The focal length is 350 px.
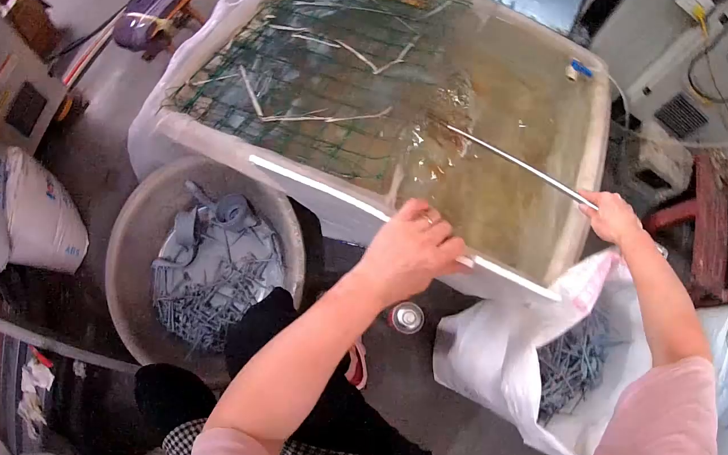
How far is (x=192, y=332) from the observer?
83.3cm

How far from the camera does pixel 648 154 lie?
2.624 ft

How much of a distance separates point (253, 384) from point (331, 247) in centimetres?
60.8

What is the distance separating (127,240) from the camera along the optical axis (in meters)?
0.778

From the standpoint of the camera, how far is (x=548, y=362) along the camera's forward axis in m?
0.569

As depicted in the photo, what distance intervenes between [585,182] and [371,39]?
0.653 metres

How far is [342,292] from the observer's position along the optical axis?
0.355m

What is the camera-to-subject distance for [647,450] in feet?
0.565

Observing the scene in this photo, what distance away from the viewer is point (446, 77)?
82.0 centimetres

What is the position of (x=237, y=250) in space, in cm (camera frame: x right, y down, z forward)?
(-34.1, 6.1, 89.4)

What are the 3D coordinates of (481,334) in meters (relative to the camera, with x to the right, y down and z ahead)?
(0.221, 0.204, 0.617)

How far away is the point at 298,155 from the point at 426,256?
0.469m

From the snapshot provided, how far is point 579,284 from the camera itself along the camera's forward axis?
471 mm

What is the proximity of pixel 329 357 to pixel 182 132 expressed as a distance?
629mm

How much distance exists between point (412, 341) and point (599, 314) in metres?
0.460

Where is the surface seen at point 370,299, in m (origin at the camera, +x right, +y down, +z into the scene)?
(0.006, 0.074, 0.354)

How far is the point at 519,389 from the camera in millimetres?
388

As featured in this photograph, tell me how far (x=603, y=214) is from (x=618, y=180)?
72.8cm
